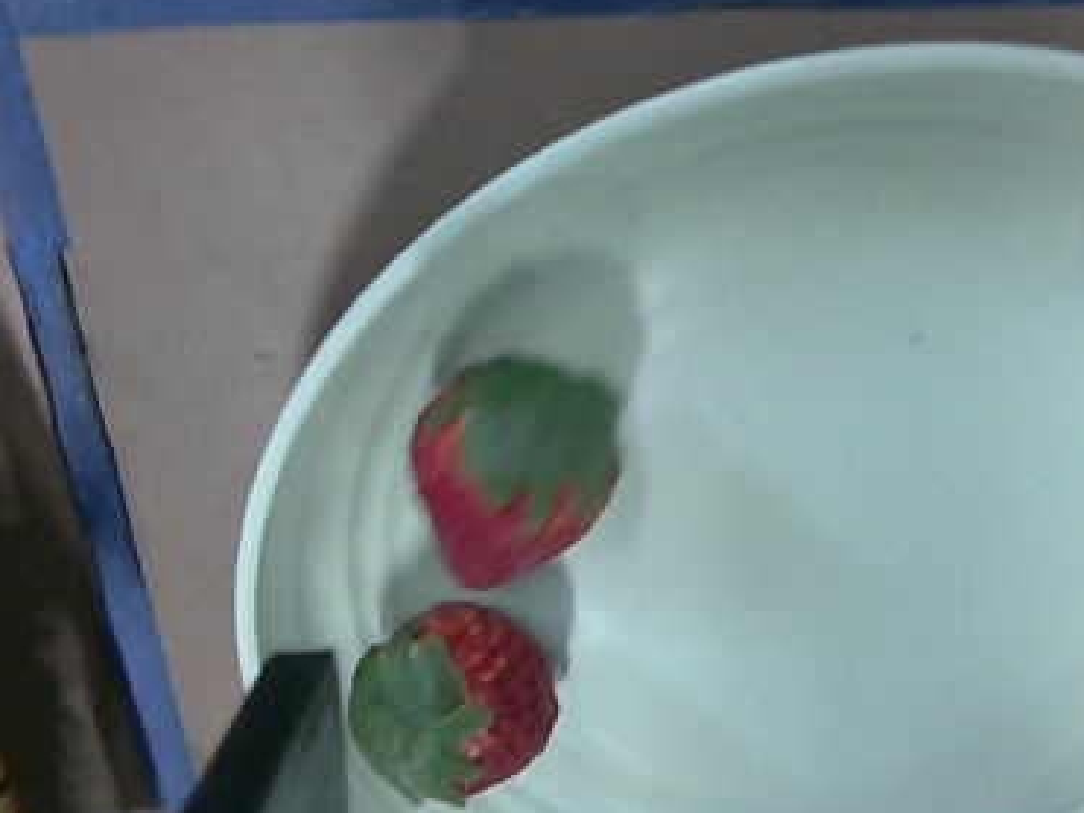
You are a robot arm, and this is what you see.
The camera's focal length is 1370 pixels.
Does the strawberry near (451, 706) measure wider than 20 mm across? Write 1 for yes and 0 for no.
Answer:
1
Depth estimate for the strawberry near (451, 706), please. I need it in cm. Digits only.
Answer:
21.3
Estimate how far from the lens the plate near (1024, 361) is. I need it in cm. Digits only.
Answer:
20.7
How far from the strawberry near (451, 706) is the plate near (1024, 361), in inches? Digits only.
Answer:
4.0
